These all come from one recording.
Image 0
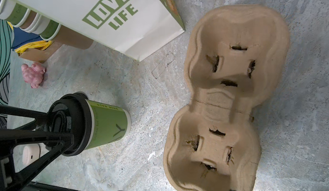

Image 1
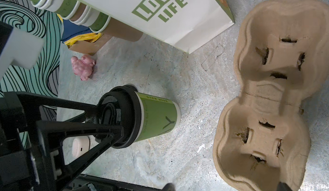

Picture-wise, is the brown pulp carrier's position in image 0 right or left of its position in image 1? left
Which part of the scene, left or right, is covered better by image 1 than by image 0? left
